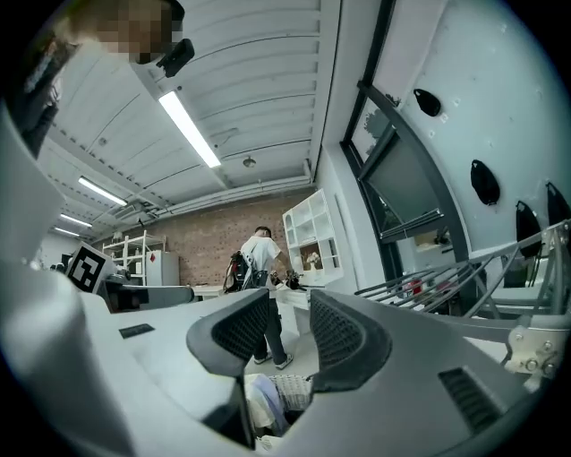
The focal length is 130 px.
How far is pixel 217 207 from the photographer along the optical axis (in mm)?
2915

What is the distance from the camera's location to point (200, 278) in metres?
2.547

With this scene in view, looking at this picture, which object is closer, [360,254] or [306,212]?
[360,254]

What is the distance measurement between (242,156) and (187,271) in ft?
8.867

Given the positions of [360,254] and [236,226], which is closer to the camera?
[360,254]

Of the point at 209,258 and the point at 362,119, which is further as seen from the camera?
the point at 209,258

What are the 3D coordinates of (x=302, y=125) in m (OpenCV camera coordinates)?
(0.246, -1.533, 1.723)

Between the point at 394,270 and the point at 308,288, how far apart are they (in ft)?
3.307

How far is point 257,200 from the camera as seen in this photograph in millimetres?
2870

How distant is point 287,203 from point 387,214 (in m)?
1.865

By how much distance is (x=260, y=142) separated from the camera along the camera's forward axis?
193.4 centimetres

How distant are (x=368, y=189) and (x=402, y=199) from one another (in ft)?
1.618

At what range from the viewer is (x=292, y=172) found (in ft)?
9.264

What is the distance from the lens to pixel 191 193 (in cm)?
281.9

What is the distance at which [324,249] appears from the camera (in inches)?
70.63

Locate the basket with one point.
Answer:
(290, 389)

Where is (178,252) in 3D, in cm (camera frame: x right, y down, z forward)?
(-253.0, 57.9, 272.3)

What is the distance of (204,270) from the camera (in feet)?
8.480
